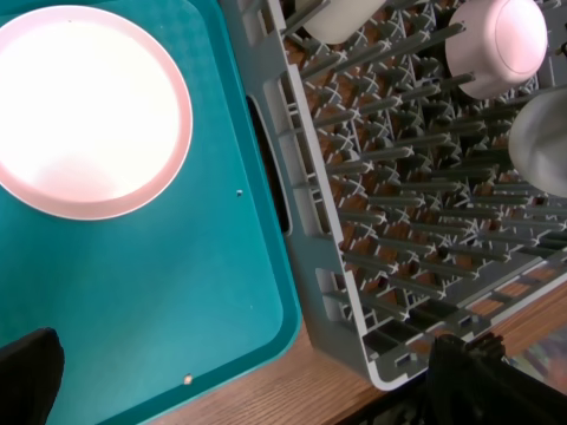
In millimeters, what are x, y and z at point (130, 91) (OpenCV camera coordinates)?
(-144, -114, 349)

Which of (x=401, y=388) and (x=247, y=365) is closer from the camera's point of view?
(x=247, y=365)

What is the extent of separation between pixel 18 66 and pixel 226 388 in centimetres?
37.6

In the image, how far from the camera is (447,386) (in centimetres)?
9.1

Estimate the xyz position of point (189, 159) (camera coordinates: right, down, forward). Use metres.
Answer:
(-0.096, -0.054, 0.384)

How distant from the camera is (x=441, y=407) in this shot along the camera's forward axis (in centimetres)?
9.4

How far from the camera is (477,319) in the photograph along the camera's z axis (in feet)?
1.523

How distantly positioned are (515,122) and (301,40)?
231mm

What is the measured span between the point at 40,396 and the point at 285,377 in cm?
40.6

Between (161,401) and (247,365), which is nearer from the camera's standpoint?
(161,401)

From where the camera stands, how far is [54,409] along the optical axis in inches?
13.31

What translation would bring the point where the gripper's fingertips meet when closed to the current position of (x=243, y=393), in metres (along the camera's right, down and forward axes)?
(-0.035, 0.171, 0.335)

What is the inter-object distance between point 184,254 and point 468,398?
0.335 meters

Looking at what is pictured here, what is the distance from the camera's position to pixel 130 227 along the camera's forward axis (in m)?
0.362

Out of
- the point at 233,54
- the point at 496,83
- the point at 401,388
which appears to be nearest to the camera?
the point at 233,54

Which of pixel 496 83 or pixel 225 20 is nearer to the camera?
pixel 225 20

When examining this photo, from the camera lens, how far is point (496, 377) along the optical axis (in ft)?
0.248

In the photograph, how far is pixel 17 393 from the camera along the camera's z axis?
0.238 feet

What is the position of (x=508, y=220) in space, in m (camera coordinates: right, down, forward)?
(0.316, 0.011, 0.573)

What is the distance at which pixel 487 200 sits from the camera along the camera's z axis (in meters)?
0.532

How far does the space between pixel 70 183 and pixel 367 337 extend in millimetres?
370

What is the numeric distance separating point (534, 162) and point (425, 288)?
0.180 metres

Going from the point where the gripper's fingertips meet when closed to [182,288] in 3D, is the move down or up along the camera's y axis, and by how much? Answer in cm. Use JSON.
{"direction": "down", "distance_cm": 4.5}

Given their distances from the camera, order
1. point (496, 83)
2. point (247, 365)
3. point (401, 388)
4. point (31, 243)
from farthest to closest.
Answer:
point (401, 388) → point (496, 83) → point (247, 365) → point (31, 243)

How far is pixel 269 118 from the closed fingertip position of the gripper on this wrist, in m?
0.303

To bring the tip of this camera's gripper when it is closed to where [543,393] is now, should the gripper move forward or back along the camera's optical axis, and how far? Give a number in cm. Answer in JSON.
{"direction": "back", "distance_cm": 2.6}

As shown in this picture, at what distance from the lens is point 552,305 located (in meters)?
0.675
